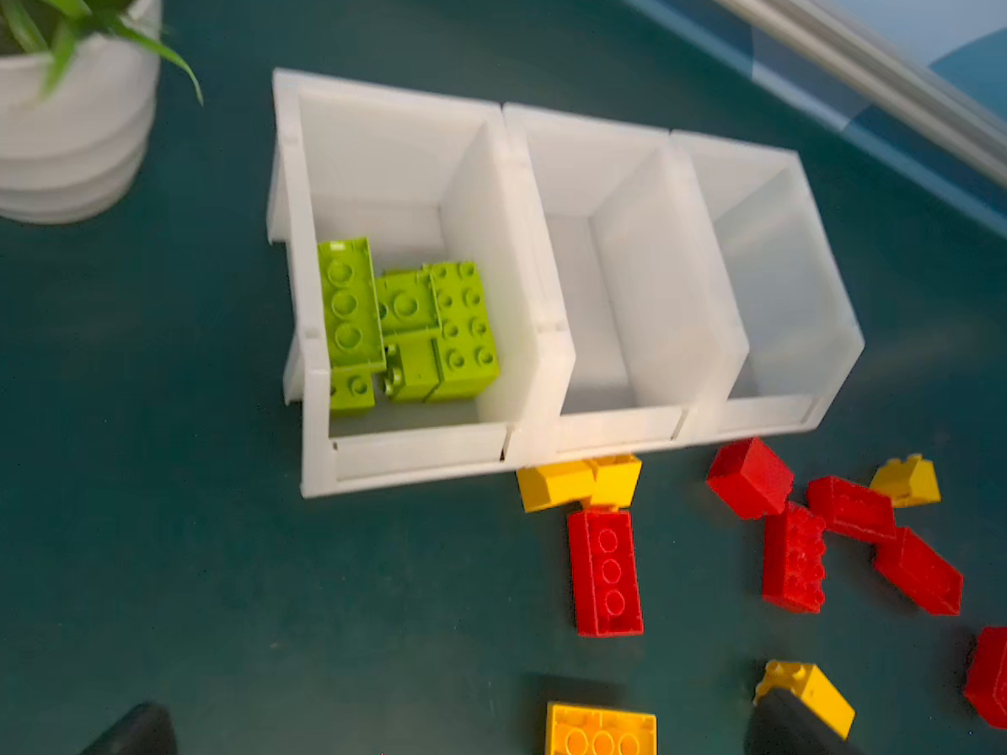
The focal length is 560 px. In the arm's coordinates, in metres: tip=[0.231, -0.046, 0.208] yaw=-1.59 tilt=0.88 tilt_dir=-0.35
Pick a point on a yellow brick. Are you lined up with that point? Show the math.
Yellow brick: at (597, 741)
Where the gripper would land if it went straight down: (291, 658)
Offset right in the image: about 0.155 m
Offset up in the image: about -0.040 m
Image right, in the arm's axes = (cos(yaw), sin(yaw)) = (cos(-1.59), sin(-1.59)) = (-0.019, -1.000)
Image up, in the arm's axes = (-sin(yaw), cos(yaw)) = (1.000, -0.019)
Move = offset right * image right + offset up * image up = 0.155 * (-0.019, -1.000) + (-0.040) * (1.000, -0.019) = (-0.043, -0.154) m
Target = tip + move = (0.231, -0.046) + (-0.043, -0.154) = (0.188, -0.200) m
Distance to move = sqrt((-0.043)^2 + (-0.154)^2) = 0.160 m
Lined up (within 0.02 m)? 0.160 >= 0.02, so no
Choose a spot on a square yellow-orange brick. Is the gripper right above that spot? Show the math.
Square yellow-orange brick: at (553, 484)
Where the gripper would land if it went straight down: (291, 658)
Offset right in the image: about 0.129 m
Offset up in the image: about 0.080 m
Image right, in the arm's axes = (cos(yaw), sin(yaw)) = (cos(-1.59), sin(-1.59)) = (-0.019, -1.000)
Image up, in the arm's axes = (-sin(yaw), cos(yaw)) = (1.000, -0.019)
Move = offset right * image right + offset up * image up = 0.129 * (-0.019, -1.000) + 0.080 * (1.000, -0.019) = (0.078, -0.131) m
Target = tip + move = (0.231, -0.046) + (0.078, -0.131) = (0.309, -0.177) m
Distance to move = sqrt(0.078^2 + (-0.131)^2) = 0.152 m
Lined up (within 0.02 m)? 0.152 >= 0.02, so no
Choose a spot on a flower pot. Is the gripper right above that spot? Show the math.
Flower pot: at (41, 158)
Where the gripper would land if it went straight down: (291, 658)
Offset right in the image: about -0.119 m
Offset up in the image: about 0.174 m
Image right, in the arm's axes = (cos(yaw), sin(yaw)) = (cos(-1.59), sin(-1.59)) = (-0.019, -1.000)
Image up, in the arm's axes = (-sin(yaw), cos(yaw)) = (1.000, -0.019)
Move = offset right * image right + offset up * image up = -0.119 * (-0.019, -1.000) + 0.174 * (1.000, -0.019) = (0.176, 0.116) m
Target = tip + move = (0.231, -0.046) + (0.176, 0.116) = (0.407, 0.070) m
Distance to move = sqrt(0.176^2 + 0.116^2) = 0.211 m
Lined up (within 0.02 m)? 0.211 >= 0.02, so no
